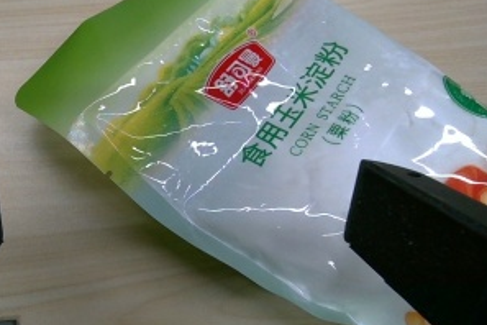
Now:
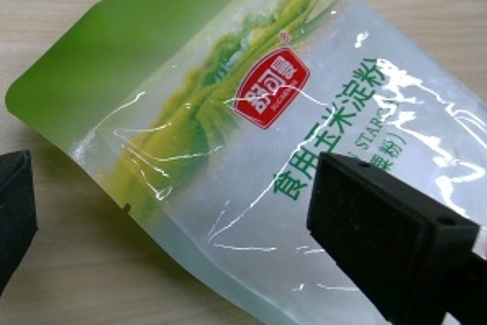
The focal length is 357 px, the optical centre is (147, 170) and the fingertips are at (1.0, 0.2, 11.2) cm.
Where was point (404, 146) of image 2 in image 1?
[361, 114]
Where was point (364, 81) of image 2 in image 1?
[325, 62]
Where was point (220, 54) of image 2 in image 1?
[191, 51]
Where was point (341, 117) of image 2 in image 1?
[305, 95]
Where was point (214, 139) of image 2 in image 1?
[186, 119]
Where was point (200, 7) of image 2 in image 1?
[174, 15]
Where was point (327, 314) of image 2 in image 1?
[295, 263]
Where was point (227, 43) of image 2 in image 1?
[197, 42]
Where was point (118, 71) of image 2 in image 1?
[103, 70]
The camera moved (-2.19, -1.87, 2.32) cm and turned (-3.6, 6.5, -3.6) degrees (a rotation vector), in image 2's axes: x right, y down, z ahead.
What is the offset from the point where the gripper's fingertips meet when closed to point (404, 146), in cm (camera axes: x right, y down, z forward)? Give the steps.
In image 1: (361, 114)
Lens distortion: small
With the camera's turn undone = (361, 114) rotated by (3.6, -6.5, 3.6) degrees = (315, 106)
Parallax in x = 315 - 404 = -89 px
Pixels from centre = 315 - 147 = 168 px
Depth = (focal length × move right - pixels from centre × move ahead) / parallax = (357 × (-2.19) - 168 × 2.32) / (-89) = (-781.83 - 389.76) / (-89) = -1171.59 / (-89) = 13.2 cm
Right of the camera = (x - centre x) × depth / focal length = (404 - 147) × 13.2 / 357 = 9.5 cm
Down from the camera = (y - centre y) × depth / focal length = (146 - 170) × 13.2 / 357 = -0.9 cm
Offset = (right, down, depth) - fingertips = (9.5, -0.9, 13.2) - (1.0, 0.2, 11.2) = (8.5, -1.1, 2.0) cm
Would the fingertips close on that exact spot? no
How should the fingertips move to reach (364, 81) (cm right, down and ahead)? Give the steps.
In image 1: (325, 62)
Lens distortion: small
With the camera's turn undone = (325, 62) rotated by (3.6, -6.5, 3.6) degrees = (287, 53)
Parallax in x = 287 - 364 = -77 px
Pixels from centre = 287 - 147 = 140 px
Depth = (focal length × move right - pixels from centre × move ahead) / parallax = (357 × (-2.19) - 140 × 2.32) / (-77) = (-781.83 - 324.8) / (-77) = -1106.63 / (-77) = 14.4 cm
Right of the camera = (x - centre x) × depth / focal length = (364 - 147) × 14.4 / 357 = 8.8 cm
Down from the camera = (y - centre y) × depth / focal length = (81 - 170) × 14.4 / 357 = -3.6 cm
Offset = (right, down, depth) - fingertips = (8.8, -3.6, 14.4) - (1.0, 0.2, 11.2) = (7.8, -3.8, 3.2) cm
Would the fingertips close on that exact spot? no
